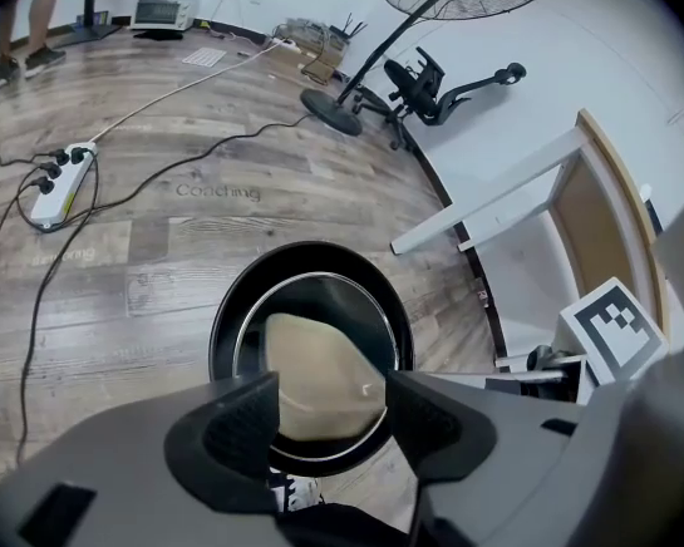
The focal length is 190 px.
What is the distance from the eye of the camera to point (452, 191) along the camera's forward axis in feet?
4.83

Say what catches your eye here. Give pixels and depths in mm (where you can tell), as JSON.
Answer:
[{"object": "tan container", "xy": [316, 365]}, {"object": "black trash bin", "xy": [229, 328], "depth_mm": 131}]

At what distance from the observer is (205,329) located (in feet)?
1.01

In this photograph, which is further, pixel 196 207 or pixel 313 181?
pixel 313 181

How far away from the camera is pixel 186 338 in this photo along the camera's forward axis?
282 millimetres

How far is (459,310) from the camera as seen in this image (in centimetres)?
98.6

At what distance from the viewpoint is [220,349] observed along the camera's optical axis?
0.12m

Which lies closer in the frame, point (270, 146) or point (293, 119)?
point (270, 146)

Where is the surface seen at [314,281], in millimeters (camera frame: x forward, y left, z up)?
(209, 30, -9)

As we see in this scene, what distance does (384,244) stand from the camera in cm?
73.9

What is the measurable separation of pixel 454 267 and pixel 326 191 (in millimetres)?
972

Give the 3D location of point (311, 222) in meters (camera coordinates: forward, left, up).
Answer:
(0.552, 0.088, 0.151)

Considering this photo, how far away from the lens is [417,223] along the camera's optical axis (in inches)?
39.86

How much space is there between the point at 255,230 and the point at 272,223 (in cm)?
5.3

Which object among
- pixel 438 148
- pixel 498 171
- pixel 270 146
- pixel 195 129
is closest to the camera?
pixel 195 129

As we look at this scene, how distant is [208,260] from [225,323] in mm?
302

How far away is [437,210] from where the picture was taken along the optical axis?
1362 millimetres

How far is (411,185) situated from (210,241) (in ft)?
4.09
